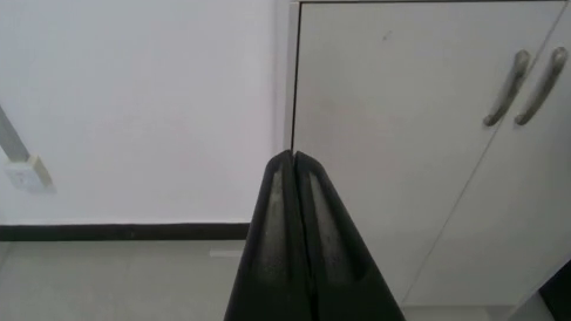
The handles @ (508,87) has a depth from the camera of 0.41 m.
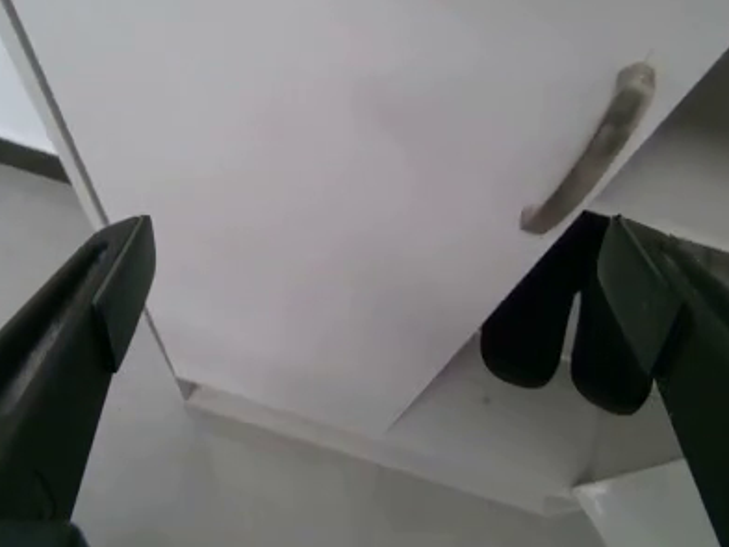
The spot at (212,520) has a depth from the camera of 0.72 m.
